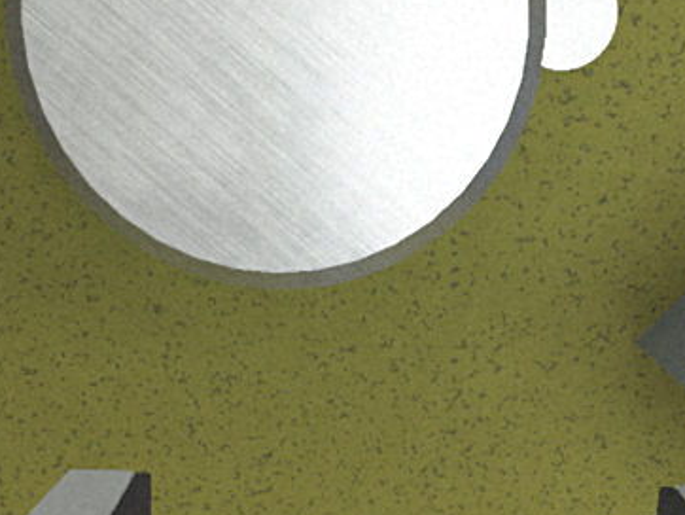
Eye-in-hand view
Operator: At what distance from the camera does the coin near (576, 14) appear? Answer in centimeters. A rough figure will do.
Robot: Close to 16cm.
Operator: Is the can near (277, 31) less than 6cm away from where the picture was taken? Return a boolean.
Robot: false
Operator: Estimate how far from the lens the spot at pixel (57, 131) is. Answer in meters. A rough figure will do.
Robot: Around 0.13m.
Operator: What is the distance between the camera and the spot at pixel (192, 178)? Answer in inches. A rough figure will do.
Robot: I'd estimate 5in.
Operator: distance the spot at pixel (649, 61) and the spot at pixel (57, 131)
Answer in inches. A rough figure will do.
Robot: The distance is about 4in.
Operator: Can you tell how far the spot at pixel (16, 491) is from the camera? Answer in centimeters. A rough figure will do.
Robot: Close to 18cm.
